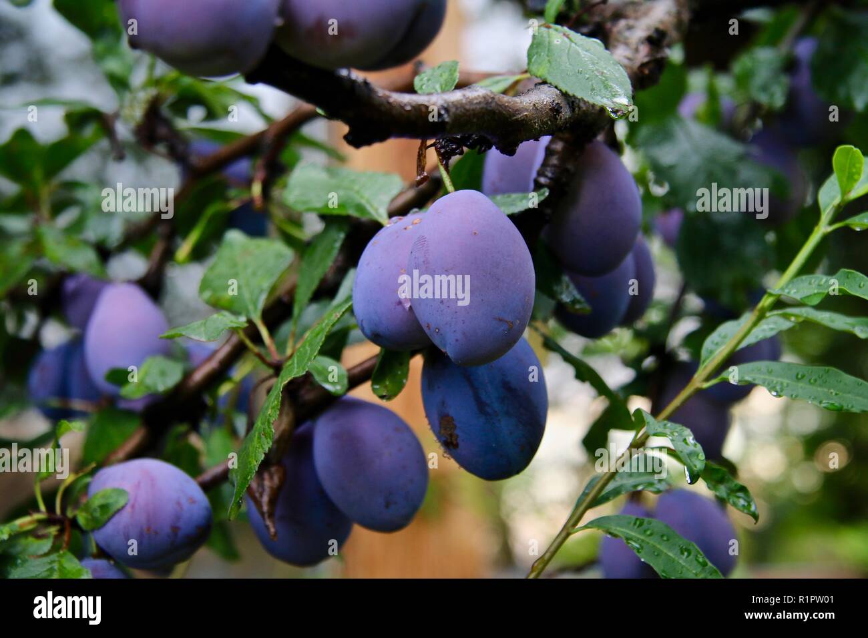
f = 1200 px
Q: length the green leaf seen at (x=274, y=406) please
A: It comes to about 65 millimeters.
Q: Actual length of the plum seen at (x=471, y=279), please.
A: That's around 42 millimeters.
Q: Which of these two is further from the camera: the plum seen at (x=471, y=279), the plum stalk?
A: The plum stalk is further.
